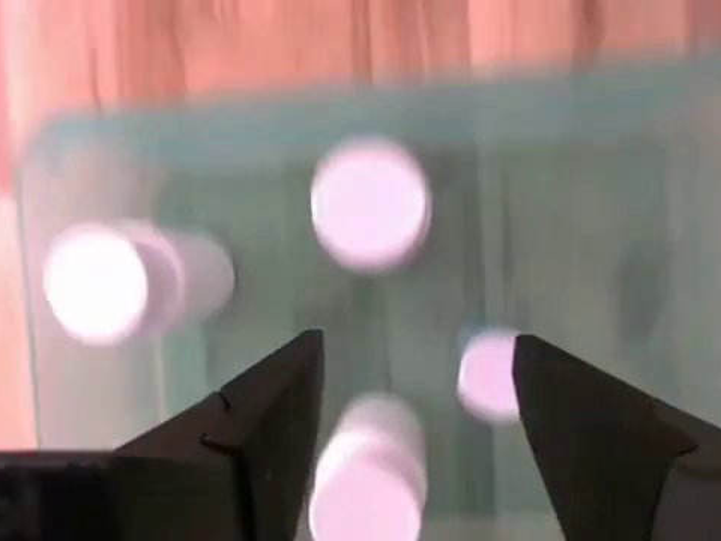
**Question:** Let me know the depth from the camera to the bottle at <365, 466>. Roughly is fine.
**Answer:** 14 cm

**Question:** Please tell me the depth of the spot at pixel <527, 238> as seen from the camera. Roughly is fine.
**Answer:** 20 cm

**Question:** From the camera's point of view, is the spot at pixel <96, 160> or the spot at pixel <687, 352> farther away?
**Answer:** The spot at pixel <96, 160>

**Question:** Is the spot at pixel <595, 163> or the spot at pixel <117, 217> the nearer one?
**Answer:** The spot at pixel <595, 163>

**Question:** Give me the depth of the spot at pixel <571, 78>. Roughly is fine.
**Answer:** 20 cm

